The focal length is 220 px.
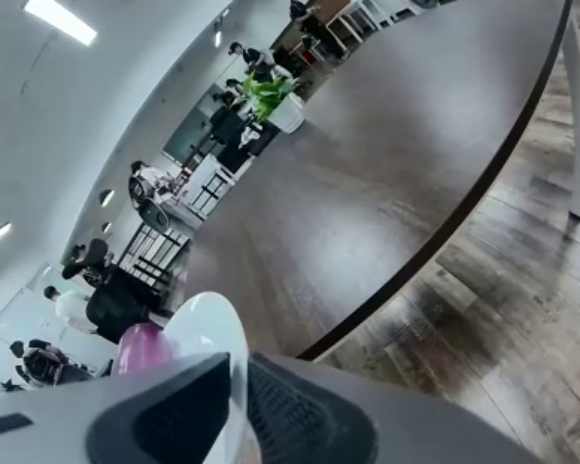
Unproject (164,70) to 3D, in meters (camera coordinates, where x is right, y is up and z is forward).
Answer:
(-1.974, 2.801, 3.014)

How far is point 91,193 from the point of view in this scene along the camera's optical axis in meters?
3.31

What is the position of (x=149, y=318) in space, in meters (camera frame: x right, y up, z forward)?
(-0.904, -0.570, 1.227)

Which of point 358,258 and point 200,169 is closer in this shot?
point 358,258

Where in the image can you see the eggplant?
(139, 346)

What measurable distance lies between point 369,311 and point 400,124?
29.7 centimetres

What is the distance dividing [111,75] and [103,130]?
0.97 metres

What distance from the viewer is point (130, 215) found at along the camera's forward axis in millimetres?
4083

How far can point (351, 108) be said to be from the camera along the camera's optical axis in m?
0.53

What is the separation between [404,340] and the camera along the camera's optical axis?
2.730 feet

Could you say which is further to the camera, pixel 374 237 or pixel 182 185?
pixel 182 185

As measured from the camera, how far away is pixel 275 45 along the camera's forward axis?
411.7cm

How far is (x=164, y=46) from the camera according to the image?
2820 millimetres

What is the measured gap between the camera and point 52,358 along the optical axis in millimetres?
1409

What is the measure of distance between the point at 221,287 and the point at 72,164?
464.9 cm

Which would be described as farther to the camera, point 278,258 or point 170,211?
point 170,211

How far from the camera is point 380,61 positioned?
56.8cm

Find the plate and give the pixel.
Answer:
(212,346)

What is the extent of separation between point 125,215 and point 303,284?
5.17 metres
